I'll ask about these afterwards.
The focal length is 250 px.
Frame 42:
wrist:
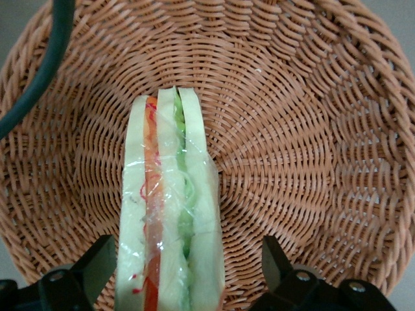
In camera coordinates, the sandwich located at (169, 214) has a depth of 0.127 metres.
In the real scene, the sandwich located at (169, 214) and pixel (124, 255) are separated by 0.028 metres, point to point.
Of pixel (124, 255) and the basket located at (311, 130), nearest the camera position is pixel (124, 255).
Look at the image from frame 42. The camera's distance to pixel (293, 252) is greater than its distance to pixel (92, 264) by 0.086 metres.
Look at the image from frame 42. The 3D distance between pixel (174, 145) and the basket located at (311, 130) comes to 0.108 metres.
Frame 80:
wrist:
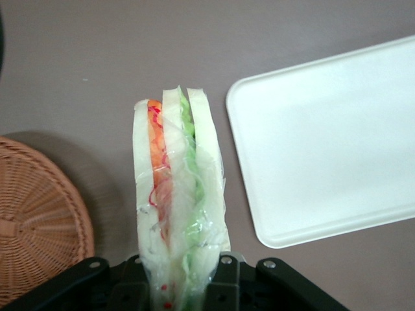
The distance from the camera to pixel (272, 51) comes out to 0.361 metres.
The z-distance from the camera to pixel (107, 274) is 0.111 metres.
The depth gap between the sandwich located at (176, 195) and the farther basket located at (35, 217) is 0.259 metres.
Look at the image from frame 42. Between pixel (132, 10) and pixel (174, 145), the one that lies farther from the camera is pixel (132, 10).
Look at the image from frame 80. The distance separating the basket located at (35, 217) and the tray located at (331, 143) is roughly 0.462 metres.
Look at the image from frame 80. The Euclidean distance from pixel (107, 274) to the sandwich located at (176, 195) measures 0.046 metres.
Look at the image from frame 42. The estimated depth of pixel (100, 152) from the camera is 0.210 metres.
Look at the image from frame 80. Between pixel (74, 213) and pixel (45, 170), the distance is 0.066 metres.
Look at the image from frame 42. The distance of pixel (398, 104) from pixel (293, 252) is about 0.132 metres.
